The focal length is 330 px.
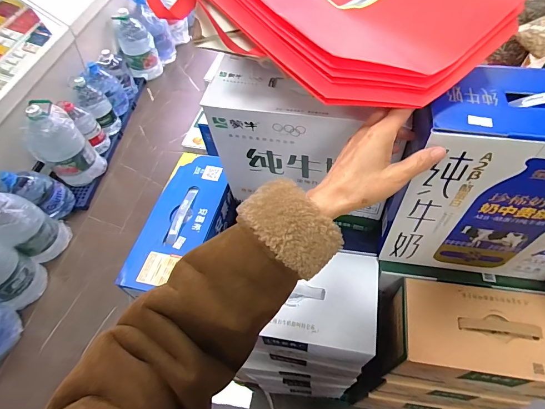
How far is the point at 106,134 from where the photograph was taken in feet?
6.40

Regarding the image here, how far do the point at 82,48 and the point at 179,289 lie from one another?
201.6 centimetres

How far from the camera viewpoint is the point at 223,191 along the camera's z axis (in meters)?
0.59

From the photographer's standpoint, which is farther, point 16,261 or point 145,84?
point 145,84

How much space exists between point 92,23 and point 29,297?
4.787 feet

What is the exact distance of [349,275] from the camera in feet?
1.82

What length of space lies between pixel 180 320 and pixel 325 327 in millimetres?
277

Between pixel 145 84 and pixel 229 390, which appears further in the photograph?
pixel 145 84

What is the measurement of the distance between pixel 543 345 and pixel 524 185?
276 mm

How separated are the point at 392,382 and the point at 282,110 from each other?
565 mm

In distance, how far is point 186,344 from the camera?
302 mm

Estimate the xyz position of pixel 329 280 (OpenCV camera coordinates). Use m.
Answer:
(0.097, 0.128, 0.557)

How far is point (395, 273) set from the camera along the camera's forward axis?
0.56m

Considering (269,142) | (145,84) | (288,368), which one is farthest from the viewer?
(145,84)

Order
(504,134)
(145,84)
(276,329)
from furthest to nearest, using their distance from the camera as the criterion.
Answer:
(145,84), (276,329), (504,134)

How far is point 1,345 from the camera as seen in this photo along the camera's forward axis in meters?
1.41

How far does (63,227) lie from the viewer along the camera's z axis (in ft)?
5.63

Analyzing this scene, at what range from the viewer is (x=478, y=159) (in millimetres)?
330

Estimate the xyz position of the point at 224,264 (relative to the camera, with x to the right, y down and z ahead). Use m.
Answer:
(-0.043, 0.055, 0.313)

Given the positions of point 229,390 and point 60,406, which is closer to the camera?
point 60,406

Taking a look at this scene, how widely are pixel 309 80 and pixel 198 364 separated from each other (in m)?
0.28

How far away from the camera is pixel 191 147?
3.769ft

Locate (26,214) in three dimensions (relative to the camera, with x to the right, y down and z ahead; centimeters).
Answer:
(-98.7, 4.2, 142.0)
